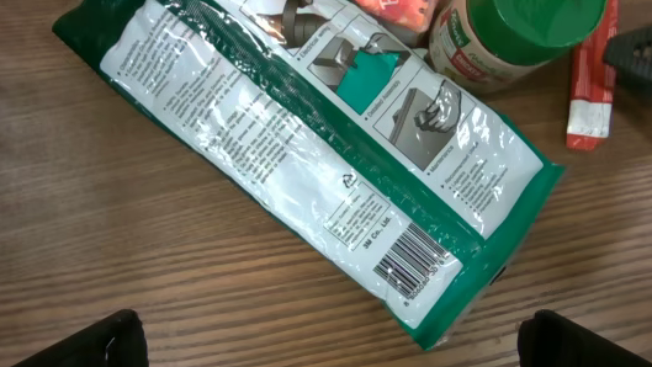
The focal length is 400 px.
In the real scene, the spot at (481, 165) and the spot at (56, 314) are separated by 264 mm, point to point.
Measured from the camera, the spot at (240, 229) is 253 mm away.
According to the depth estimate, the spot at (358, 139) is 220 mm from the camera.
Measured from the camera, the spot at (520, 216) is 234 mm away.
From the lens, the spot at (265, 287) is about 252 mm away.
